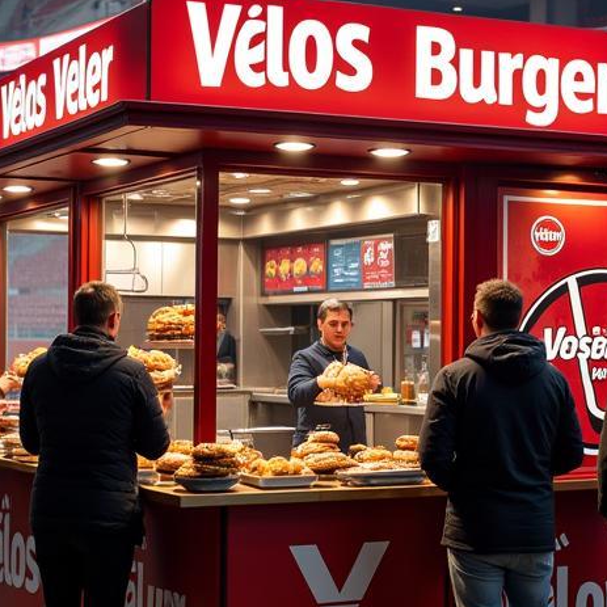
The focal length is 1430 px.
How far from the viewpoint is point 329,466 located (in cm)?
556

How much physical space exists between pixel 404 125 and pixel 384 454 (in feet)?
4.51

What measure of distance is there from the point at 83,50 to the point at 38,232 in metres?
2.57

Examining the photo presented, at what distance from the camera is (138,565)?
578 cm

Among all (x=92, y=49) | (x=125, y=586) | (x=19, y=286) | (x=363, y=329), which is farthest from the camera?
(x=19, y=286)

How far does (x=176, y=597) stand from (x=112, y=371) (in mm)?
953

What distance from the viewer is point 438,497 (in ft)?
18.1

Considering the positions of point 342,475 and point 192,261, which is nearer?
point 342,475

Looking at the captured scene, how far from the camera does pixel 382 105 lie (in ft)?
19.7

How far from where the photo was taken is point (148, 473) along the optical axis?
18.9 ft

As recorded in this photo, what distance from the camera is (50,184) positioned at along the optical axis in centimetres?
747

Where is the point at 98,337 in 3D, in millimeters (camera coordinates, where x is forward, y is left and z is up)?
(5240, 746, -125)

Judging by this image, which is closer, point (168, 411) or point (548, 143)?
point (548, 143)

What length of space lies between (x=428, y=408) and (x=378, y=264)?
10.9ft

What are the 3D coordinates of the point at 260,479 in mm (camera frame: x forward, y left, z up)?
(5347, 161, -657)

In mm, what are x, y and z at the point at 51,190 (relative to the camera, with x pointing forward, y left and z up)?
(7716, 1350, 604)

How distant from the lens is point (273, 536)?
525 cm

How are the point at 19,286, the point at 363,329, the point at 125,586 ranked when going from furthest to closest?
the point at 19,286 > the point at 363,329 > the point at 125,586

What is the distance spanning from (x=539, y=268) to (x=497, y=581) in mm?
1641

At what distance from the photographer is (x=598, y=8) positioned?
27529 millimetres

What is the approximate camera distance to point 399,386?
786cm

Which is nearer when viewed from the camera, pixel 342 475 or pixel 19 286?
pixel 342 475

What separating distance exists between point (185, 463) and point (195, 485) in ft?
1.21
